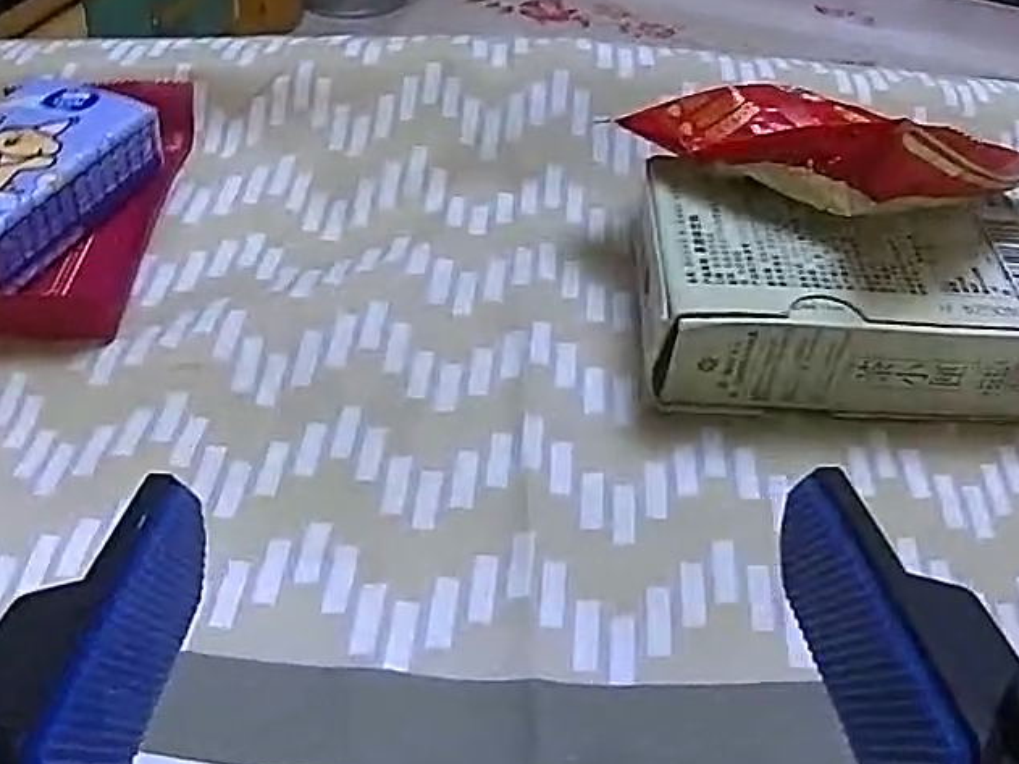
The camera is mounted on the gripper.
If the image were rotated by four quarter turns, would the red snack wrapper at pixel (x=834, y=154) sit on the right or left?
=> Right
Where should a robot be, right or left of the red snack wrapper, to pull it away from the side edge of the picture it's nearest?
=> Left
